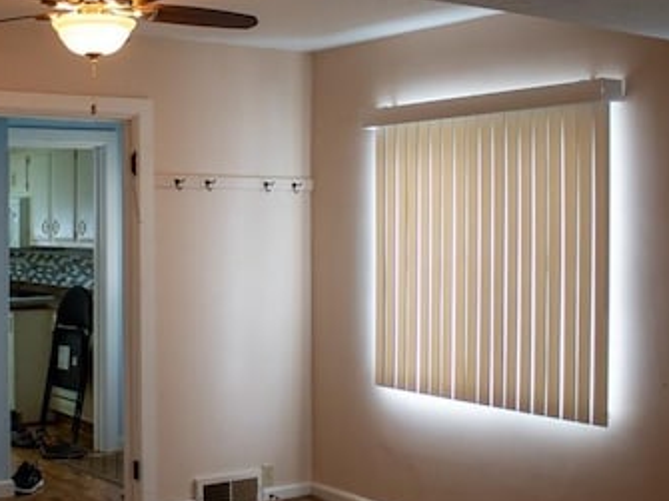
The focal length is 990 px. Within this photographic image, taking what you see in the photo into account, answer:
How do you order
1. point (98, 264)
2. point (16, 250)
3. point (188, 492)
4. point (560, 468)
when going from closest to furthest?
point (560, 468) → point (188, 492) → point (98, 264) → point (16, 250)

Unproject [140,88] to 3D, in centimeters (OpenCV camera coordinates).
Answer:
(-94, -79, 472)

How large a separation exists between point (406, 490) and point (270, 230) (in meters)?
1.48

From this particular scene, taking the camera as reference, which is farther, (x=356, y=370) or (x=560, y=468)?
(x=356, y=370)

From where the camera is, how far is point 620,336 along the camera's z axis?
3.91 m

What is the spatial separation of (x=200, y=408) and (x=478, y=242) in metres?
1.64

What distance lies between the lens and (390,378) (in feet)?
15.9

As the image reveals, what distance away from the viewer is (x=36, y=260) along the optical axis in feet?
25.9

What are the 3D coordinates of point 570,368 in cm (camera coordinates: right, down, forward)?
(93, 47, 404)

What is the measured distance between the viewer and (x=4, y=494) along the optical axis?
17.1ft

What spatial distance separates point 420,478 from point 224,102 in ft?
6.83

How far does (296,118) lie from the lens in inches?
207

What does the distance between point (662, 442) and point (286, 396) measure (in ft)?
6.79

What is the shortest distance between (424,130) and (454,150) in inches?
8.6

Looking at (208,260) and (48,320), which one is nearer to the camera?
(208,260)

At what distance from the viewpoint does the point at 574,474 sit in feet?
13.5

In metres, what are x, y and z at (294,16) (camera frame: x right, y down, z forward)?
(-0.18, -1.03, 4.32)

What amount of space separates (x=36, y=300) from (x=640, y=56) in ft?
16.0

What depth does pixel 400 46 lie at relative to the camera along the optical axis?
480 cm

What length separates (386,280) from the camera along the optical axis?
16.0 ft

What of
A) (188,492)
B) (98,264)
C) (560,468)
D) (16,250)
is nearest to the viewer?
(560,468)

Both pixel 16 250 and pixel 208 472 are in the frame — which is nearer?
pixel 208 472

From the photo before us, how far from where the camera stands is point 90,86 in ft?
14.9
